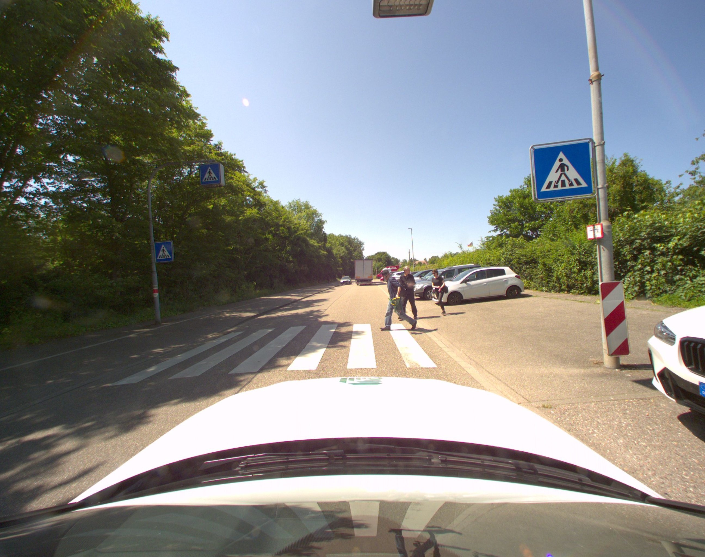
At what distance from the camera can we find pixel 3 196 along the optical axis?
8082 millimetres

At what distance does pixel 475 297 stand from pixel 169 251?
12413 millimetres

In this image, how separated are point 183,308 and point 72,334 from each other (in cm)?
524

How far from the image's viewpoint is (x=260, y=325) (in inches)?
381

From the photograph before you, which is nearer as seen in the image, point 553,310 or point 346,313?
point 553,310

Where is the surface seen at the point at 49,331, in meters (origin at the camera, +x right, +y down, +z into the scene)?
(-9.28, 1.61, 7.94)

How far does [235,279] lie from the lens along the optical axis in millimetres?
22525

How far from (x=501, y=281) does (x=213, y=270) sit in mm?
19136

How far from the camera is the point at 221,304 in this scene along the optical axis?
17.0m

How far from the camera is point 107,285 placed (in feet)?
32.5

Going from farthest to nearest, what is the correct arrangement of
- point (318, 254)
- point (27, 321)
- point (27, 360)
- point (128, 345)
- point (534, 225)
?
point (318, 254) → point (534, 225) → point (27, 321) → point (128, 345) → point (27, 360)

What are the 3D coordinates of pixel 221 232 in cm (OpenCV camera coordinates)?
(-1019, -324, 1973)

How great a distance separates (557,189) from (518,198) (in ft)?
1.60

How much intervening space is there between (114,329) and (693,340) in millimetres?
13822

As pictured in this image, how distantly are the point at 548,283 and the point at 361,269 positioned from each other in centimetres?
2676

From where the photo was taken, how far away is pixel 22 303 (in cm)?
932

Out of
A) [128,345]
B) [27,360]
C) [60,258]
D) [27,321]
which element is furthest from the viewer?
[60,258]

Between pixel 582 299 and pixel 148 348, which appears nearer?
pixel 148 348

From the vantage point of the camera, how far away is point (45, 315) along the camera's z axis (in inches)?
371

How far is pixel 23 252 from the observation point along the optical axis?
7.35 meters

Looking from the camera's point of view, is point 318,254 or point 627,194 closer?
point 627,194

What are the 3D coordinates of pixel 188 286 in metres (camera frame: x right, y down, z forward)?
(-10.29, 0.59, 16.07)

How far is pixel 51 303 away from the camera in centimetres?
901
